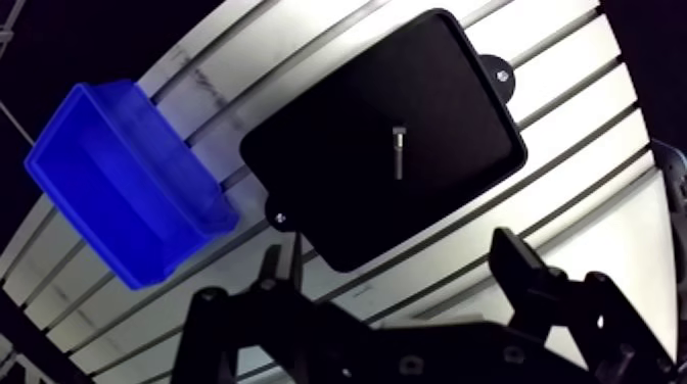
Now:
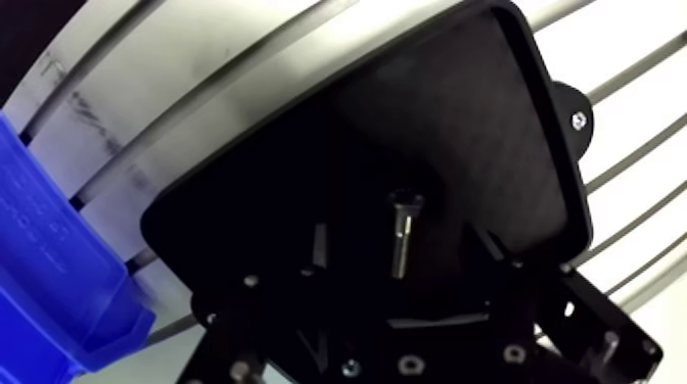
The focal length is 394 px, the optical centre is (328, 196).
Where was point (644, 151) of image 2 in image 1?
[566, 99]
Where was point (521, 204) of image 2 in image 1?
[474, 132]
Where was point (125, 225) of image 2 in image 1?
[223, 155]
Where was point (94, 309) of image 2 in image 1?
[203, 204]
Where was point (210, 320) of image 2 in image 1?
[277, 219]
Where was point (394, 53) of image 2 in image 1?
[384, 44]
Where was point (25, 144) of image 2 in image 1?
[154, 104]
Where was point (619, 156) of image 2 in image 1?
[543, 101]
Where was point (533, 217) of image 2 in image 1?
[483, 141]
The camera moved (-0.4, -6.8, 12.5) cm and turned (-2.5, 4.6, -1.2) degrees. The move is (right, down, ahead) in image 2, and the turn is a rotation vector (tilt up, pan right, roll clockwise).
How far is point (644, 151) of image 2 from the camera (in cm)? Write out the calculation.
Same point in image 1: (566, 99)
Lens distortion: too large to triangulate
Depth by eye ≈ 18.1 cm
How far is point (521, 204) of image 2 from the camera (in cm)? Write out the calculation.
Same point in image 1: (474, 132)
Lens distortion: too large to triangulate
Depth by eye ≈ 18.5 cm
